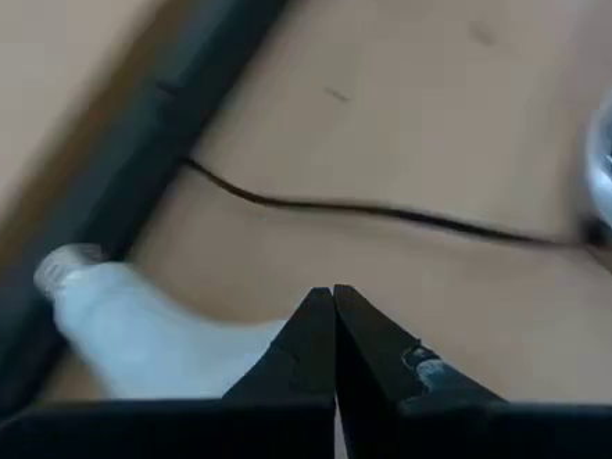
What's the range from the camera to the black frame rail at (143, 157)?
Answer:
Roughly 249 millimeters.
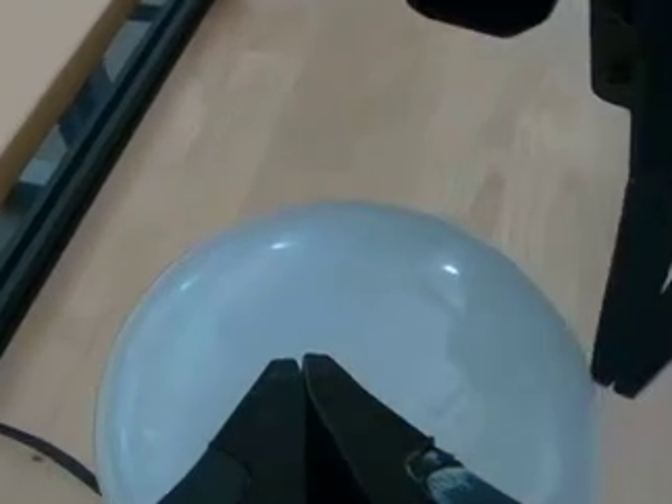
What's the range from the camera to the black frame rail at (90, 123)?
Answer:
Roughly 385 millimeters.
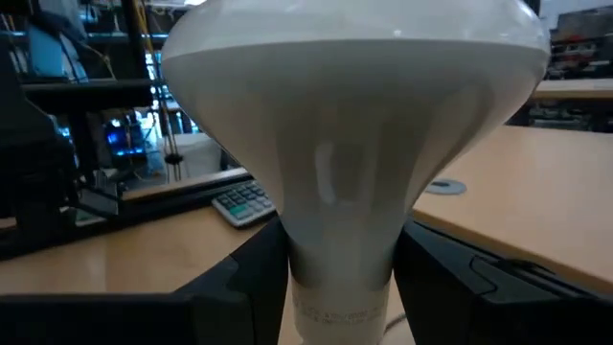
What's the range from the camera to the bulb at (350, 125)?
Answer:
Roughly 61 millimeters.
